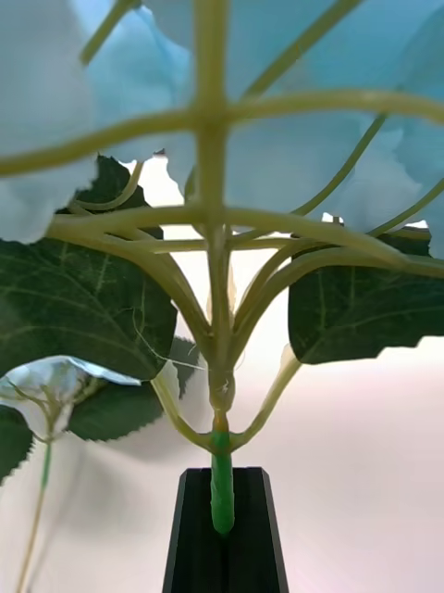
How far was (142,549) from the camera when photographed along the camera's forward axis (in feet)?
0.899

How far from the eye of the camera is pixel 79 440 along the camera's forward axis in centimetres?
29.8

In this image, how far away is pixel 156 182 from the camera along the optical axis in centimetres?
31.6

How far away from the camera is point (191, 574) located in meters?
0.073

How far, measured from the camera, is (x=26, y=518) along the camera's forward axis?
0.298 meters

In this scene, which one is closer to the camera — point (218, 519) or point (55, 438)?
point (218, 519)

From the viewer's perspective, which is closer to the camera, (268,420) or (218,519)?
(218,519)

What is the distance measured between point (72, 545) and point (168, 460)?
106 millimetres

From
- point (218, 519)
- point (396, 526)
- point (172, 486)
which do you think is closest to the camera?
point (218, 519)

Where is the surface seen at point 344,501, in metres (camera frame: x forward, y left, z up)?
(0.249, -0.088, -0.141)

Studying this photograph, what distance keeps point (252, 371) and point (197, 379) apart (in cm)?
4.3

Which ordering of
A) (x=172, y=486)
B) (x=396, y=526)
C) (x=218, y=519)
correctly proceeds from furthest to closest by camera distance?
(x=172, y=486) → (x=396, y=526) → (x=218, y=519)

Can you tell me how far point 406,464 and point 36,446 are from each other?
28.8cm

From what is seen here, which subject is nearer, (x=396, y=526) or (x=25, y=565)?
(x=396, y=526)

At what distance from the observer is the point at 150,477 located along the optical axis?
0.921 feet

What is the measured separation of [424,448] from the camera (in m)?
0.243

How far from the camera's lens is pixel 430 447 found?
0.796 feet

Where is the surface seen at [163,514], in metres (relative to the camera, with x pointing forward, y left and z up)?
(0.275, 0.041, -0.165)

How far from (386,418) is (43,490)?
0.905ft

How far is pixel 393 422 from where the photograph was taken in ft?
0.819

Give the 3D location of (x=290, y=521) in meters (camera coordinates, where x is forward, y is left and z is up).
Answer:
(0.255, -0.052, -0.158)

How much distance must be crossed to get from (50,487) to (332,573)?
8.84 inches

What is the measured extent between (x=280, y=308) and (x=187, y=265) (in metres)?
0.083
